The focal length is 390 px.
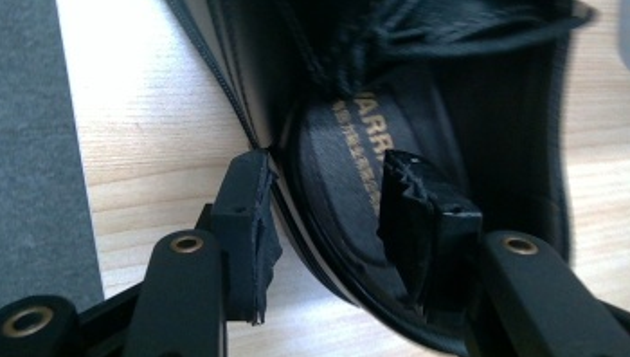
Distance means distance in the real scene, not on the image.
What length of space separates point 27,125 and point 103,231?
0.728 metres

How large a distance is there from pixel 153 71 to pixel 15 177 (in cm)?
76.9

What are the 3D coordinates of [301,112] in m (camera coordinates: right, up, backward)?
(-0.005, 0.023, -0.137)

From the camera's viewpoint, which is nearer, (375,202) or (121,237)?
(375,202)

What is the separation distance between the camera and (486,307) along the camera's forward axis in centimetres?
7.5

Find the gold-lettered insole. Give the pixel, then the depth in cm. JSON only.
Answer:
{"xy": [351, 152], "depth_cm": 14.5}

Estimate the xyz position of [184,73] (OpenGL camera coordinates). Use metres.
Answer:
(-0.057, 0.046, -0.168)

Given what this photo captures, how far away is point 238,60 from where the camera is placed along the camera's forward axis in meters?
0.140

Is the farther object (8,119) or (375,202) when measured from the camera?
(8,119)

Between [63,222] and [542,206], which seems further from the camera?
[63,222]

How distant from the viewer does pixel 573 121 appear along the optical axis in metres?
0.224

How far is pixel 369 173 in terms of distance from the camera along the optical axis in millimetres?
146

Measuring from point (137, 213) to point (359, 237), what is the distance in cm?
10.0

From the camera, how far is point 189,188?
175 millimetres

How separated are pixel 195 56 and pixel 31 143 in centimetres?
74.8

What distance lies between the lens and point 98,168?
0.536 ft

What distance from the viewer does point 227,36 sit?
13.8 centimetres

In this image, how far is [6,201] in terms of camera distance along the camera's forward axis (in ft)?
2.394
